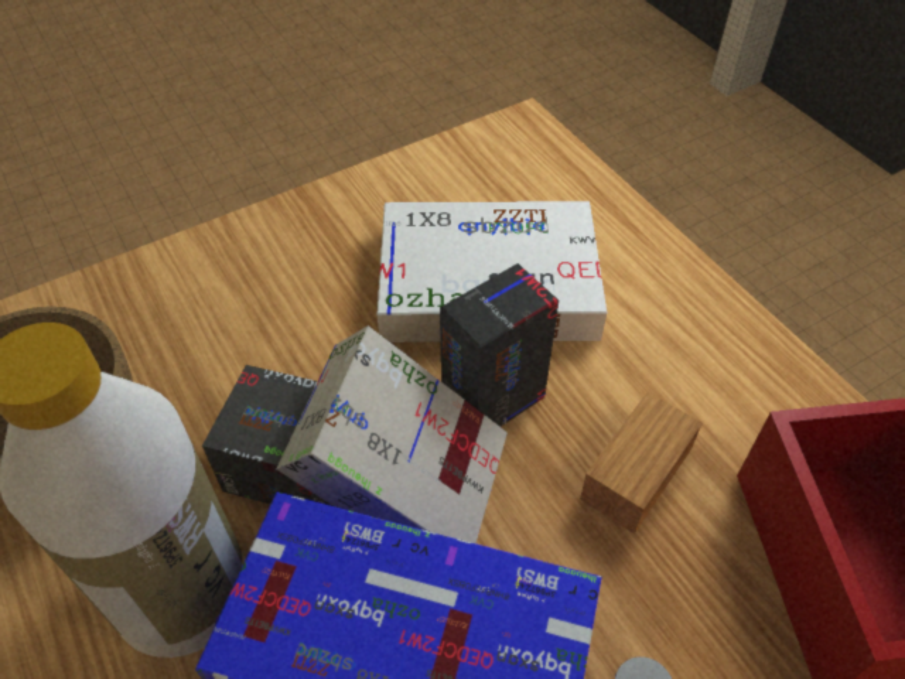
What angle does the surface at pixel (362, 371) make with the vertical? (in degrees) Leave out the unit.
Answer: 48
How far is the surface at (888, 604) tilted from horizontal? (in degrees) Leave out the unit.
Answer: 0
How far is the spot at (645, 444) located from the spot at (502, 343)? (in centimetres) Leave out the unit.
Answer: 8.6
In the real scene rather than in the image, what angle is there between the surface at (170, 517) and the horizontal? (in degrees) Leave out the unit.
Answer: 90
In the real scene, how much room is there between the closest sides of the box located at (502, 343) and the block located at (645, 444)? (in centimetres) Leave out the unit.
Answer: 4.6
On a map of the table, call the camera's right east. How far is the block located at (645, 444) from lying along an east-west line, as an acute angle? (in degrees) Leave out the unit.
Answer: 53
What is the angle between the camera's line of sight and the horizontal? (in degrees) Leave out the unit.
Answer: 51
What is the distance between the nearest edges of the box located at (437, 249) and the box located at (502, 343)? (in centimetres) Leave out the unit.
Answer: 1.4
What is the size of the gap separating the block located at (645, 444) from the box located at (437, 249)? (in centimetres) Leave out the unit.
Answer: 5.3
